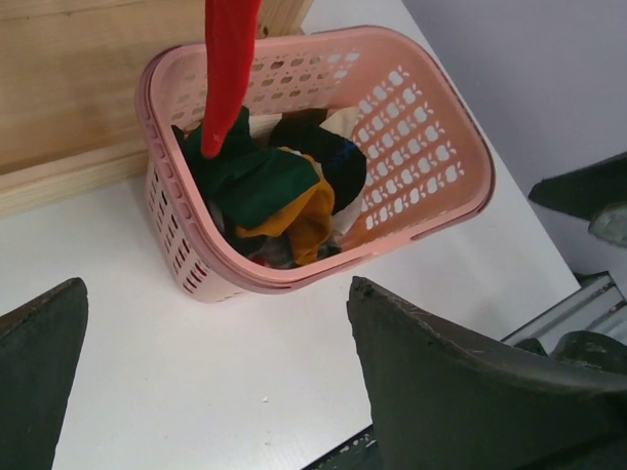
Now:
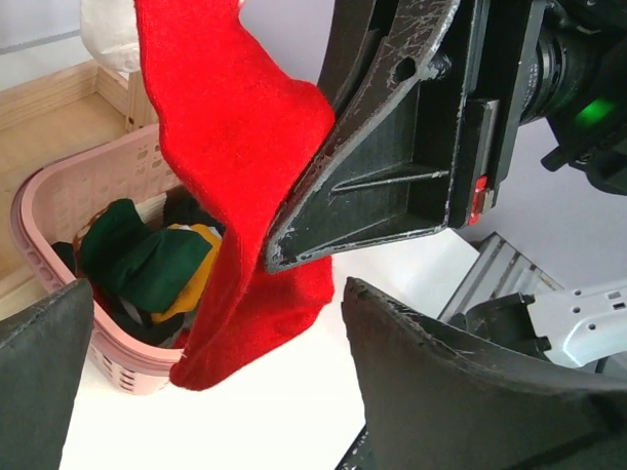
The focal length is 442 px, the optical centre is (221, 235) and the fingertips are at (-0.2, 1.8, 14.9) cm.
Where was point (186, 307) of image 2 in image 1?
[271, 232]
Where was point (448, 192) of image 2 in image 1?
out of view
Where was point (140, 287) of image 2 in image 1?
[235, 197]
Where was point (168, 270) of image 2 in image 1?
[268, 190]
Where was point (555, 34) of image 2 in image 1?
out of view
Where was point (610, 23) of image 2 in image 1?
out of view
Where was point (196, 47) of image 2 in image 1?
out of view
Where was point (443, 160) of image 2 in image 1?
out of view
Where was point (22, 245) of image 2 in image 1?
[142, 115]
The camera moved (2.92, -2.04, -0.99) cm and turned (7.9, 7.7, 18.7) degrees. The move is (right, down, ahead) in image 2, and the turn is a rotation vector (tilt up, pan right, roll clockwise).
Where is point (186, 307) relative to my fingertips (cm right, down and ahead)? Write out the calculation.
Match in image 1: (271, 232)
Lens distortion: small
Without the rotation = (271, 232) rotated by (-7.9, -7.7, -18.7) degrees = (219, 286)
Parallax in x = 219 - 186 = 33 px
Pixels from centre = 219 - 221 = -2 px
Depth = (focal length * move right - pixels from centre * move ahead) / parallax = (442 * 2.92 - (-2) * (-0.99)) / 33 = (1290.64 - 1.98) / 33 = 1288.66 / 33 = 39.1 cm
Right of the camera = (x - centre x) * depth / focal length = (186 - 221) * 39.1 / 442 = -3.1 cm
Down from the camera = (y - centre y) * depth / focal length = (307 - 235) * 39.1 / 442 = 6.4 cm
Offset = (right, down, depth) - fingertips = (-3.1, 6.4, 39.1) - (-0.2, 1.8, 14.9) = (-2.9, 4.6, 24.2) cm
Is that point where the fingertips would close? no
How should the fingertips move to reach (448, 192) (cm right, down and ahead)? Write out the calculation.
Match in image 1: out of view, so can't triangulate
Depth ~ 17.0 cm
Right of the camera = (x - centre x) * depth / focal length = (448 - 221) * 17.0 / 442 = 8.7 cm
Down from the camera = (y - centre y) * depth / focal length = (192 - 235) * 17.0 / 442 = -1.7 cm
Offset = (right, down, depth) - fingertips = (8.7, -1.7, 17.0) - (-0.2, 1.8, 14.9) = (8.9, -3.5, 2.1) cm
Is that point where the fingertips would close? no
